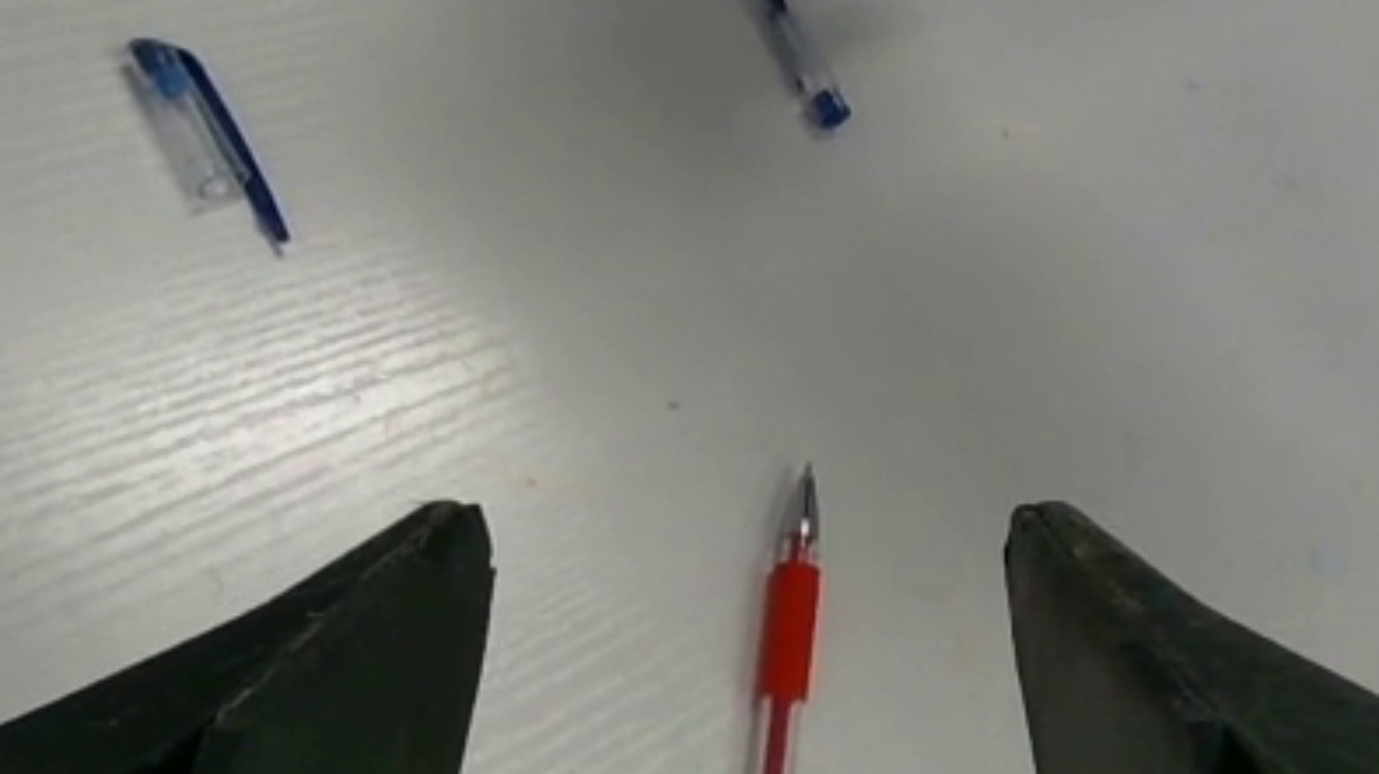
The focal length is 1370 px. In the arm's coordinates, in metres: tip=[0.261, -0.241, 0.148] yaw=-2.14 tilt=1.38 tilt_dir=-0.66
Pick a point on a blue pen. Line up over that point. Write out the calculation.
Blue pen: pixel (824, 103)
Where the gripper would land: (466, 759)
Offset right in the picture ≈ 0.074 m
Offset up in the picture ≈ 0.171 m
Picture right, in the arm's axes = (cos(yaw), sin(yaw)) = (cos(-2.14), sin(-2.14)) = (-0.539, -0.842)
Picture up, in the arm's axes = (-sin(yaw), cos(yaw)) = (0.842, -0.539)
Move = offset right × picture right + offset up × picture up = 0.074 × (-0.539, -0.842) + 0.171 × (0.842, -0.539) = (0.104, -0.154) m
Target = tip + move = (0.261, -0.241) + (0.104, -0.154) = (0.365, -0.395) m
Length of the move = √(0.104² + (-0.154)²) = 0.186 m
Lined up to begin with (within 0.02 m)? 0.186 ≥ 0.02, so no
